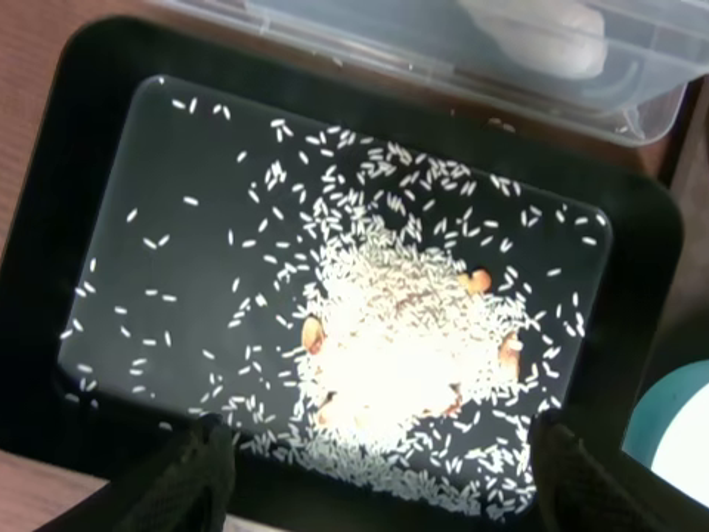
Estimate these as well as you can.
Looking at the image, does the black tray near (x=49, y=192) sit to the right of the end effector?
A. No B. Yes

A.

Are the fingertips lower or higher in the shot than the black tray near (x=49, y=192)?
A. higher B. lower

B.

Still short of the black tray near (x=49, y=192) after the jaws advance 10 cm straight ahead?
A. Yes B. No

A.

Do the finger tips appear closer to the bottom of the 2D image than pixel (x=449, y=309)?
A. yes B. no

A.

